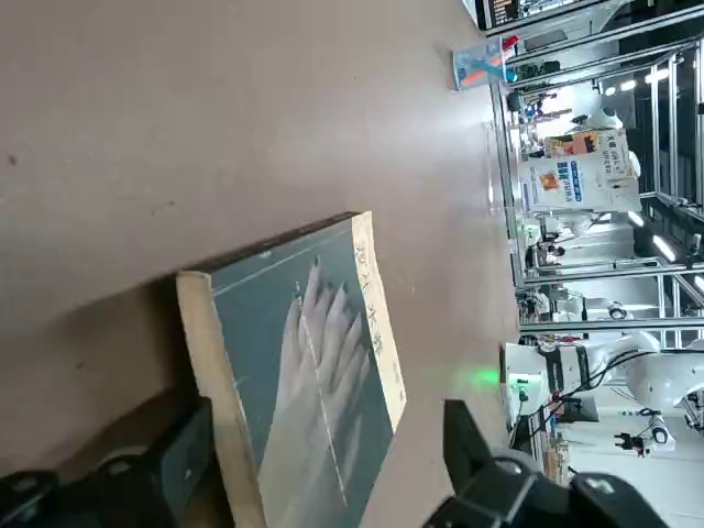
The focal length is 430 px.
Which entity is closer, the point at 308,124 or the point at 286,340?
the point at 286,340

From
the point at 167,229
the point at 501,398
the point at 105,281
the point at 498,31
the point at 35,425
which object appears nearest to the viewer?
the point at 35,425

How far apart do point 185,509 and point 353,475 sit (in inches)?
3.87

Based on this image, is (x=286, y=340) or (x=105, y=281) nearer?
(x=105, y=281)

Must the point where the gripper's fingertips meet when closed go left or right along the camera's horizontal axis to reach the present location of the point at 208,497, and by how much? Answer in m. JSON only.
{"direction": "left", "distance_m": 0.052}

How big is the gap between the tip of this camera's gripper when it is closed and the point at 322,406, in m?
0.06

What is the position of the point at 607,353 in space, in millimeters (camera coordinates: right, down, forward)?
(640, 211, 1069)

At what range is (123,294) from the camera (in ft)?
0.50

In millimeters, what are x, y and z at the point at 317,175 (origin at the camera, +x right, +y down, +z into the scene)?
(-25, -65, 294)

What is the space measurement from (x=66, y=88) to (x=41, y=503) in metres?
0.12

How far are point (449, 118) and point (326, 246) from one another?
645 millimetres

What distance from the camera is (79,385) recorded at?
13.4 centimetres

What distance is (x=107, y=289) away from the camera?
0.477 ft

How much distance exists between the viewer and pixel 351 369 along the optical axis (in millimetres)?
255

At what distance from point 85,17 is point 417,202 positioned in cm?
41.2

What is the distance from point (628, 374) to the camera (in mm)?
1035

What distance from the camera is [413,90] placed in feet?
1.83

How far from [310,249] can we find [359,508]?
0.482ft

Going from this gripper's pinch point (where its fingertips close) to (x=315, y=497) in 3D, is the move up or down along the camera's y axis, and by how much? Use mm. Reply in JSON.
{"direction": "down", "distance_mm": 52}

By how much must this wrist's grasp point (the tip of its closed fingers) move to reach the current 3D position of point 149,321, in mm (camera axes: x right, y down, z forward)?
(-69, -31, 4)

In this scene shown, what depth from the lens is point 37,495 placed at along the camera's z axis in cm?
9.0

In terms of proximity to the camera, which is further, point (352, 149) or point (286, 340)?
point (352, 149)

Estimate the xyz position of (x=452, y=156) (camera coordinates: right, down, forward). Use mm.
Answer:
(179, -206, 775)

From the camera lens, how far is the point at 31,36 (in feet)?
0.43

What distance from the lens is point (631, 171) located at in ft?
4.16

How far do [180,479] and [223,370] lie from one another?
0.117 ft

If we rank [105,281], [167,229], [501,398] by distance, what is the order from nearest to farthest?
[105,281], [167,229], [501,398]
